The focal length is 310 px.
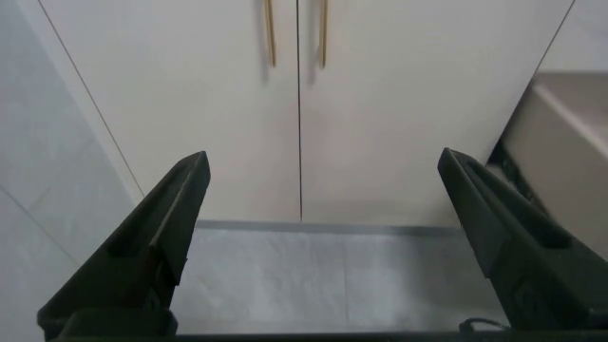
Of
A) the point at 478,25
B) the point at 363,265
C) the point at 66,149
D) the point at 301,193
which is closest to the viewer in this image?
the point at 478,25

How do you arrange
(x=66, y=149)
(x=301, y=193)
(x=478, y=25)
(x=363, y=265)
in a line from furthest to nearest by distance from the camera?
(x=363, y=265), (x=301, y=193), (x=66, y=149), (x=478, y=25)

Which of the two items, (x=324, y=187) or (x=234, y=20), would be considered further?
(x=324, y=187)

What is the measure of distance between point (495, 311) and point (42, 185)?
98.6 cm

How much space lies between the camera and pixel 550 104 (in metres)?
0.485

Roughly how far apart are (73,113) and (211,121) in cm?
24.6

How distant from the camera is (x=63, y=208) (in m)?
0.545

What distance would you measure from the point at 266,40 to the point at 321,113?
0.497 feet

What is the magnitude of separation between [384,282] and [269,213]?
1.140 feet

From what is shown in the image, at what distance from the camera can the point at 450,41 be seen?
0.452m

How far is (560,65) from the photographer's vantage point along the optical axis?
467mm

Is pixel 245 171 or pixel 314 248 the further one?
pixel 314 248

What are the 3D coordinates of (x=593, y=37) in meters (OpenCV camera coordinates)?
(0.411, -0.195, 0.439)

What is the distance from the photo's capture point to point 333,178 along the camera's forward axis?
2.138 feet

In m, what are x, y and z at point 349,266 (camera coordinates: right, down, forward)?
(0.119, 0.245, 0.828)

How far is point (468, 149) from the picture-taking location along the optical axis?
1.917ft

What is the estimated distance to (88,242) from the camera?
605 mm

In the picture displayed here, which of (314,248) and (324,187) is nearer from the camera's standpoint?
(324,187)

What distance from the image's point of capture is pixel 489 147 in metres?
0.581

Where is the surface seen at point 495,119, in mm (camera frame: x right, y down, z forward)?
(332, -96, 537)

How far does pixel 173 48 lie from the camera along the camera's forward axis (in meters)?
0.479

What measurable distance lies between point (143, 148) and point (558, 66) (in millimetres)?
730

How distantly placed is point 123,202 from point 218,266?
285 mm
